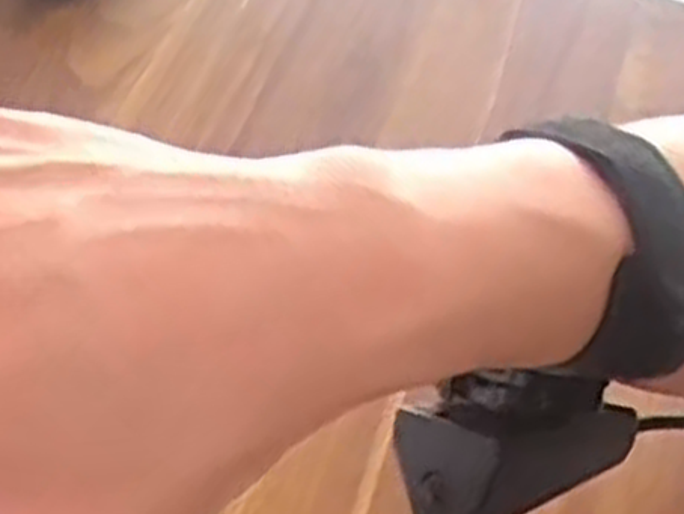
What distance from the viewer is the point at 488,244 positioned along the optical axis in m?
0.251

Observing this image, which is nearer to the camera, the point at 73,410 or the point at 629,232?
the point at 73,410

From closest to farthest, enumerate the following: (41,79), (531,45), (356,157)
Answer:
(356,157) → (41,79) → (531,45)

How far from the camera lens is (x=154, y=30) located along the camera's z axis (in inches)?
23.78

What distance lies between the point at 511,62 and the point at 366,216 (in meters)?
0.414

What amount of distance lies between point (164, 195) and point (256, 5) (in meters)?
0.414

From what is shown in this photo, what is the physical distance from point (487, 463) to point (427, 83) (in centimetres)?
34.5

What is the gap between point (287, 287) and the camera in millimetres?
229

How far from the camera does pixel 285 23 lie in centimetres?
62.3

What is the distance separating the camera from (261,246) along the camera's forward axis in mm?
229

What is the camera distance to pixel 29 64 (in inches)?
22.02

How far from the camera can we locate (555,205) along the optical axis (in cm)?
26.7

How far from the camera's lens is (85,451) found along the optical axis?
8.56 inches

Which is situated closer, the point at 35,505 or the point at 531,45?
the point at 35,505

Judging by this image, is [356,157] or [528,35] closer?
[356,157]

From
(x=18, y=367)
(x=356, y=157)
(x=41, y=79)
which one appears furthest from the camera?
(x=41, y=79)

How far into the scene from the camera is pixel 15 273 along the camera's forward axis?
213mm

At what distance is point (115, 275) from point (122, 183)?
24 millimetres

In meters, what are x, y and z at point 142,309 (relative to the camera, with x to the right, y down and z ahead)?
(-0.037, 0.010, 0.220)

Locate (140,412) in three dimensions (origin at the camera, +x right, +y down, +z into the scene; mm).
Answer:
(-38, 29, 219)

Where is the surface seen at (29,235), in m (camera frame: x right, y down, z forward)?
(-0.059, -0.004, 0.218)

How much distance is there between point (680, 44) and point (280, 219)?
1.493ft
